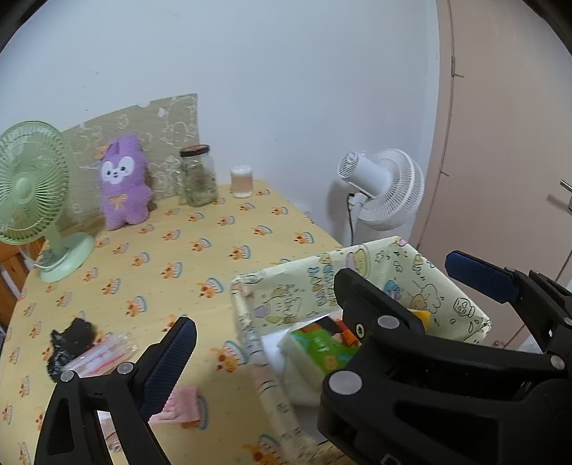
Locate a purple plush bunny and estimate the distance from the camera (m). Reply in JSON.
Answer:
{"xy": [124, 183], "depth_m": 0.429}

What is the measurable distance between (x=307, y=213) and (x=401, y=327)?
2.627 ft

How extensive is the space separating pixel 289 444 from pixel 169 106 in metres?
0.66

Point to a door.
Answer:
[510, 141]

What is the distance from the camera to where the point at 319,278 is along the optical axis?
221 mm

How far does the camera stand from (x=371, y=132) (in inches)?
31.57

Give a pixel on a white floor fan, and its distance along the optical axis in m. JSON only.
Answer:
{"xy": [386, 191], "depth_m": 0.677}

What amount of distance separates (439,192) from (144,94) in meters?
1.24

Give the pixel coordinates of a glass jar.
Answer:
(198, 177)

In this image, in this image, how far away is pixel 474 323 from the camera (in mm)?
152

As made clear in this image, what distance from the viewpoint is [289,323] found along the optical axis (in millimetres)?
233

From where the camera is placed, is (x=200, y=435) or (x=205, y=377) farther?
(x=205, y=377)

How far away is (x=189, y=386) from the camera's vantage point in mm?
184

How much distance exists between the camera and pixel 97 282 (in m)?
0.31

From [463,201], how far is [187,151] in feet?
3.60

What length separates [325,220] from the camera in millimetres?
918

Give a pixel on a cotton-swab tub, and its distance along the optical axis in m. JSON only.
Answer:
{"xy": [241, 181], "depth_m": 0.558}

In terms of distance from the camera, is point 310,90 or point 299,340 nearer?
point 299,340

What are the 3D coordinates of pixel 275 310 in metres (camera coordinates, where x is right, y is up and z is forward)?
(-0.010, -0.076, 0.218)

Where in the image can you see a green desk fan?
(25, 191)

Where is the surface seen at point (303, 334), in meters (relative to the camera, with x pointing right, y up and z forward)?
(0.015, -0.085, 0.183)

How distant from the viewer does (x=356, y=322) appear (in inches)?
3.09
